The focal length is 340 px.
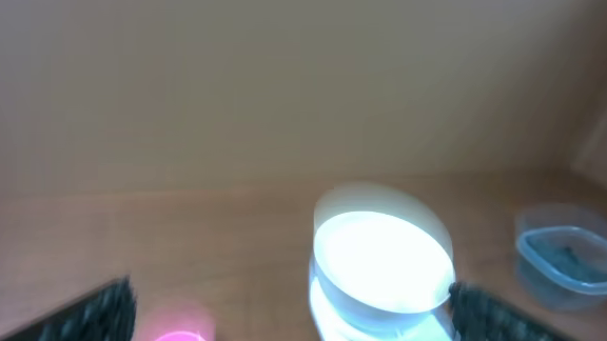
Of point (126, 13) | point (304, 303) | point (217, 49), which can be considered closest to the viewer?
point (304, 303)

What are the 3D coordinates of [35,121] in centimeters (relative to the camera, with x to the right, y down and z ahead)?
(-41.9, -7.7, 52.8)

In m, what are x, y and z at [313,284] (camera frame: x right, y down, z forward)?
(0.013, 0.149, 0.441)

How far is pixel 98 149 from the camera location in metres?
0.579

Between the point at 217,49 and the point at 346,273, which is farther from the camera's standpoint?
the point at 217,49

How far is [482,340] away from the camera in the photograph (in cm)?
8.3

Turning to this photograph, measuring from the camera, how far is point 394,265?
17.24 inches

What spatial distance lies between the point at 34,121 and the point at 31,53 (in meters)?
0.107

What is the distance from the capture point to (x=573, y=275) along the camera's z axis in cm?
47.3

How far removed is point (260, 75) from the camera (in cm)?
59.1

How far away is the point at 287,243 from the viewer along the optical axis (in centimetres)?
53.1

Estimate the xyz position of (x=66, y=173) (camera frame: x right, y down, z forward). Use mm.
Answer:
(-410, 5, 584)

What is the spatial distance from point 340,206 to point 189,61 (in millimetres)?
359

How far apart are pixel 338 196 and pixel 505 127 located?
477 millimetres

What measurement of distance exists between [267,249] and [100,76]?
0.369 metres

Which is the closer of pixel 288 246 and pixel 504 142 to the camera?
pixel 288 246

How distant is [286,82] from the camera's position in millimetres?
613

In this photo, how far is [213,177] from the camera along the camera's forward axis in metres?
0.663

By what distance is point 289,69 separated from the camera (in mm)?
602

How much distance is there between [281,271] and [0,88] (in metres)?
0.487

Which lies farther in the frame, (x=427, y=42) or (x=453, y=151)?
(x=453, y=151)

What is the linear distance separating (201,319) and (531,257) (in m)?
0.464

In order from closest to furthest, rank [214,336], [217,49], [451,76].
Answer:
[214,336], [217,49], [451,76]
